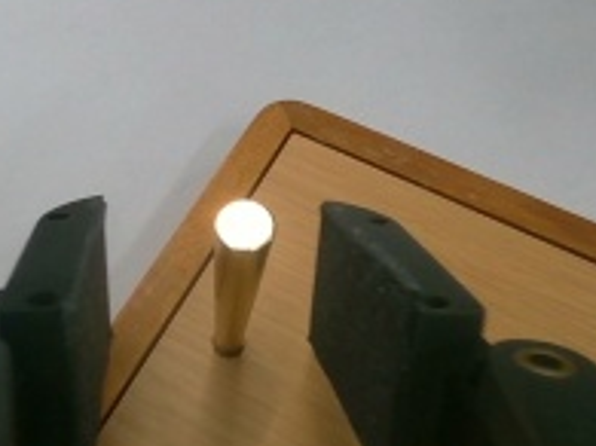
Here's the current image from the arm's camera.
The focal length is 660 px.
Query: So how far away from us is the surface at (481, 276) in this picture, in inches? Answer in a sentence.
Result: Seen from the camera, the surface at (481, 276) lies at a depth of 5.3 inches.
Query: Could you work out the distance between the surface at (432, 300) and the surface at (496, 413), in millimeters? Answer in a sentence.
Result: The actual distance between the surface at (432, 300) and the surface at (496, 413) is close to 14 millimeters.
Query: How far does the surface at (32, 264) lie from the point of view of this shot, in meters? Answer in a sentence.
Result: The z-distance from the camera to the surface at (32, 264) is 0.080 meters.
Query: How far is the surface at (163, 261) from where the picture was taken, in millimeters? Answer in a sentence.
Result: The estimated depth of the surface at (163, 261) from the camera is 125 millimeters.
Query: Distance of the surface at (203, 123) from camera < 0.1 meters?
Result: No
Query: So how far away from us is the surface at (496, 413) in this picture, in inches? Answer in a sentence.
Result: From the viewpoint of this photo, the surface at (496, 413) is 2.8 inches away.
